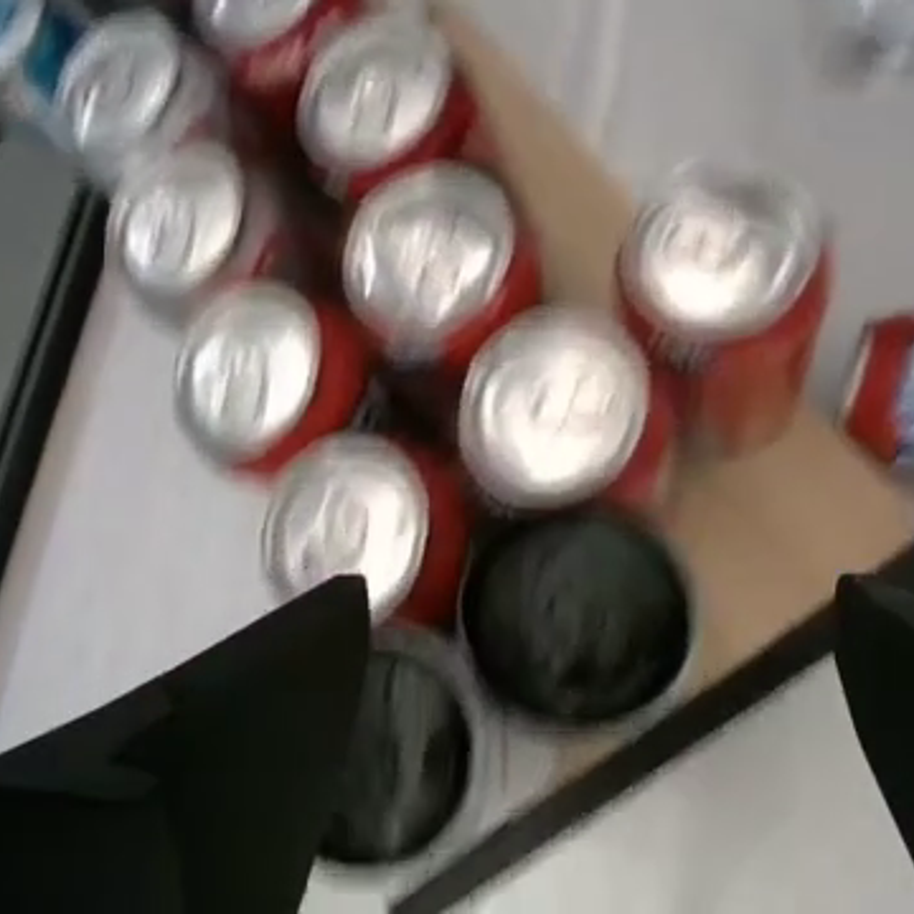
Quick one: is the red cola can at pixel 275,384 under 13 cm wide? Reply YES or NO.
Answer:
YES.
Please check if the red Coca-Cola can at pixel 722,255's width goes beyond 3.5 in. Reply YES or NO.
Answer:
NO.
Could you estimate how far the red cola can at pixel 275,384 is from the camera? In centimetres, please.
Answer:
25.8 cm.
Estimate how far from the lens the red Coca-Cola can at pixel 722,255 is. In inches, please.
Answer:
9.1 in.
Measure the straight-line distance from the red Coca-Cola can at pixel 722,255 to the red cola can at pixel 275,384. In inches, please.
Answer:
5.5 in.
